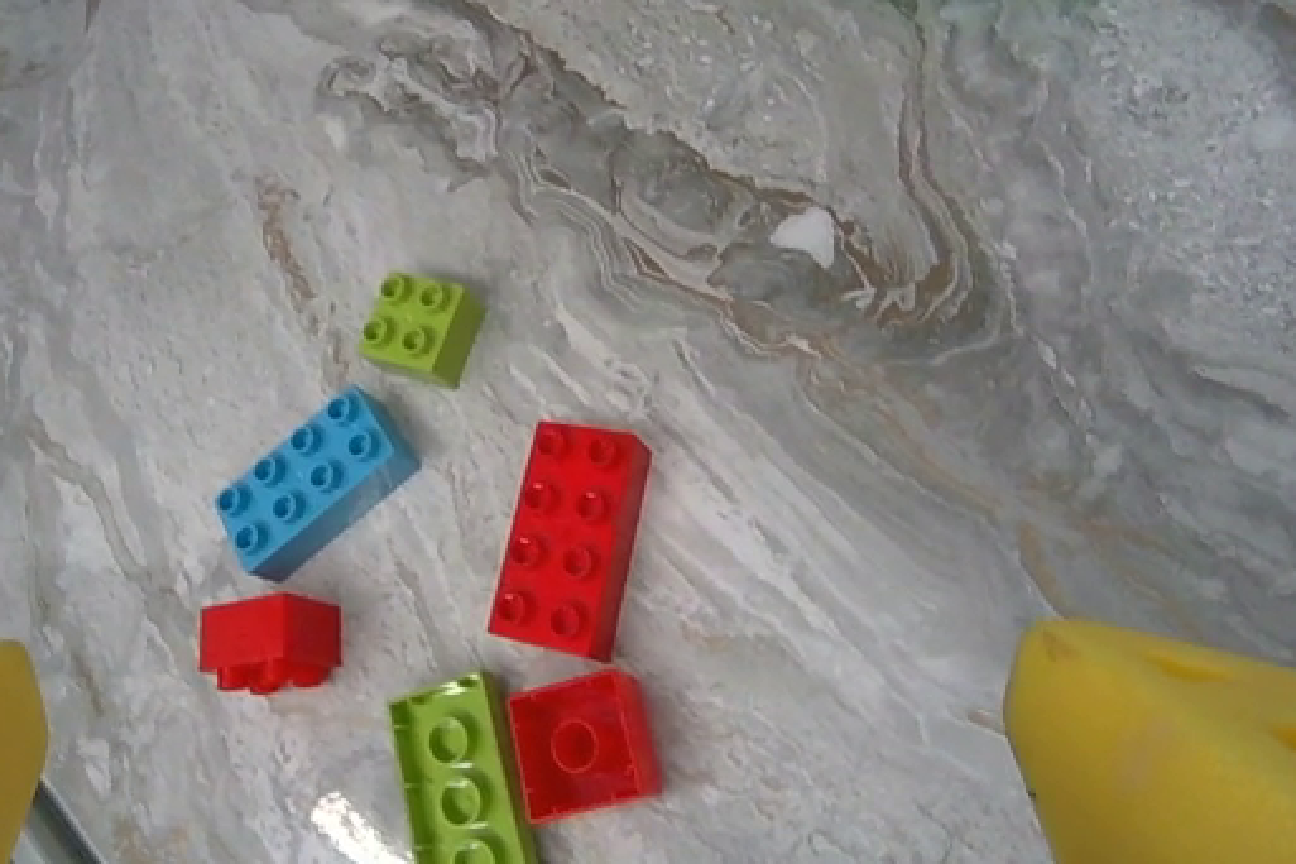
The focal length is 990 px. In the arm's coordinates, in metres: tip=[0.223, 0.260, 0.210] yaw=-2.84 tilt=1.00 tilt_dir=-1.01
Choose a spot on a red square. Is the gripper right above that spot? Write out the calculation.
Red square: pixel (584, 741)
Where the gripper would land: (815, 782)
Error right in the image ≈ -0.055 m
Error up in the image ≈ 0.012 m
Image right, in the arm's axes = (cos(yaw), sin(yaw)) = (cos(-2.84), sin(-2.84)) = (-0.955, -0.297)
Image up, in the arm's axes = (-sin(yaw), cos(yaw)) = (0.297, -0.955)
Move = error right * image right + error up * image up = -0.055 * (-0.955, -0.297) + 0.012 * (0.297, -0.955) = (0.056, 0.005) m
Goal = tip + move = (0.223, 0.260) + (0.056, 0.005) = (0.279, 0.265) m
Length of the move = sqrt(0.056^2 + 0.005^2) = 0.056 m
Lined up (within 0.02 m)? 0.056 >= 0.02, so no
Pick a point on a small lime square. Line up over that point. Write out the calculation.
Small lime square: pixel (418, 327)
Where the gripper would land: (815, 782)
Error right in the image ≈ -0.104 m
Error up in the image ≈ 0.142 m
Image right, in the arm's axes = (cos(yaw), sin(yaw)) = (cos(-2.84), sin(-2.84)) = (-0.955, -0.297)
Image up, in the arm's axes = (-sin(yaw), cos(yaw)) = (0.297, -0.955)
Move = error right * image right + error up * image up = -0.104 * (-0.955, -0.297) + 0.142 * (0.297, -0.955) = (0.141, -0.105) m
Goal = tip + move = (0.223, 0.260) + (0.141, -0.105) = (0.364, 0.155) m
Length of the move = sqrt(0.141^2 + (-0.105)^2) = 0.176 m
Lined up to begin with (within 0.02 m)? 0.176 >= 0.02, so no
